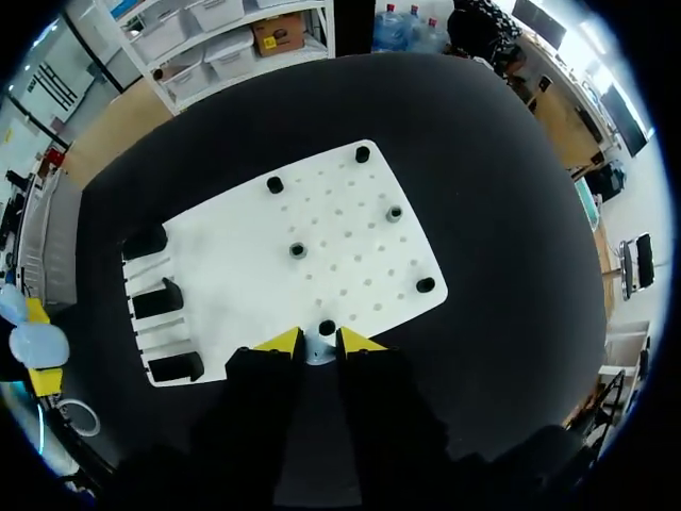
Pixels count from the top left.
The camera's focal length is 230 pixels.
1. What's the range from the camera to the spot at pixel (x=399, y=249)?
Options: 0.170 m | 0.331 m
0.170 m
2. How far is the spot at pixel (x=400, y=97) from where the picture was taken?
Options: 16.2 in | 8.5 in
8.5 in
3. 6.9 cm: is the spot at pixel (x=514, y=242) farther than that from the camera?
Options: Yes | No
Yes
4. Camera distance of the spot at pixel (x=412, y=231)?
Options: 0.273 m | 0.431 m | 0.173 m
0.173 m
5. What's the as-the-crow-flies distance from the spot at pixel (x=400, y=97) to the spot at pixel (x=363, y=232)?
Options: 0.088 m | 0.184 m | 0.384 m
0.184 m
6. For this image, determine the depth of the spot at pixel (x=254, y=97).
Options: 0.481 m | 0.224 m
0.224 m
